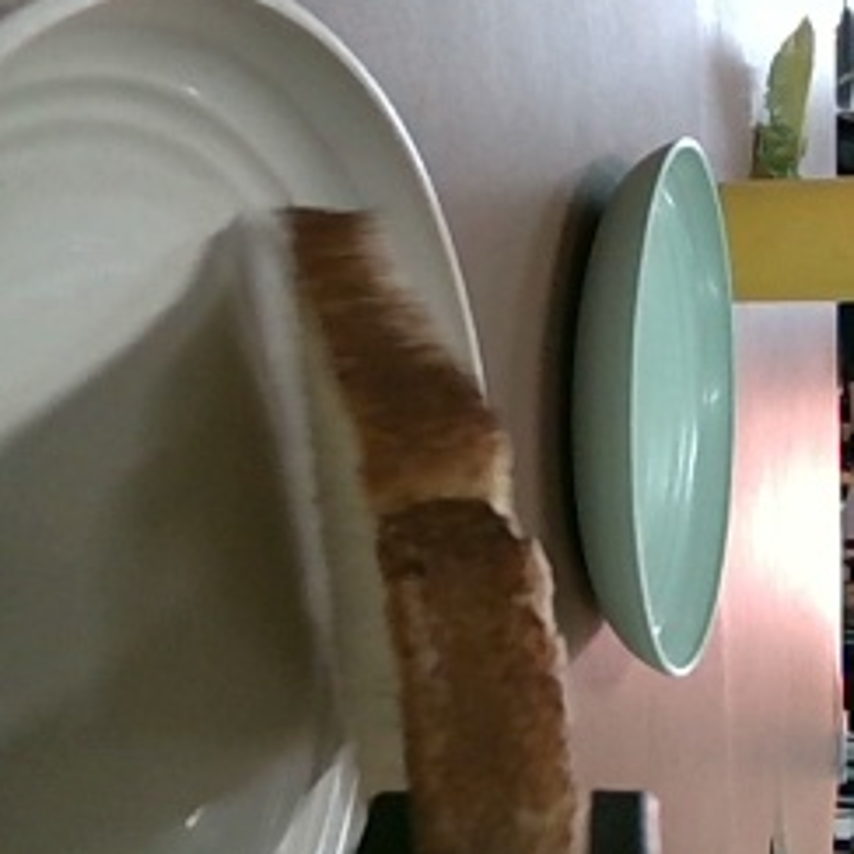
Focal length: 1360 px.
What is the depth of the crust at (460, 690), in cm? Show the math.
Real size ≈ 1.7 cm
Edge pixels: (400, 701), (562, 672)
Size in the image = √((562 - 400)² + (701 - 672)²) = 165 px
Distance from the camera = focal length · real size / size in the image = 1360 · 1.7 / 165 = 14.0 cm
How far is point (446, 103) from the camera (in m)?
0.34
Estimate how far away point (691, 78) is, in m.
0.66
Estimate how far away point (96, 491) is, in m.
0.18
